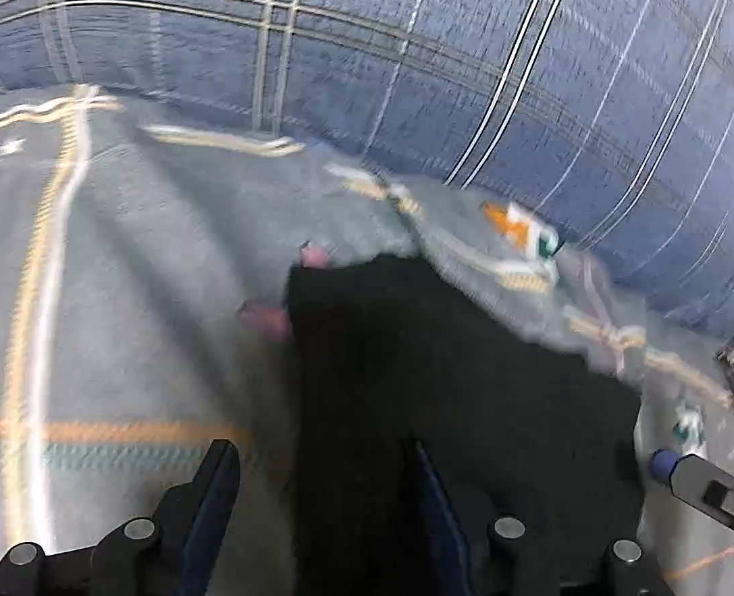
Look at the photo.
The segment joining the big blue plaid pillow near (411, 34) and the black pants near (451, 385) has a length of 8 inches.
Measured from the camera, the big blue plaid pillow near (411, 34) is 9 inches away.
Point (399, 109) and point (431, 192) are 3 inches apart.
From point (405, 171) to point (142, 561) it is 11 inches.
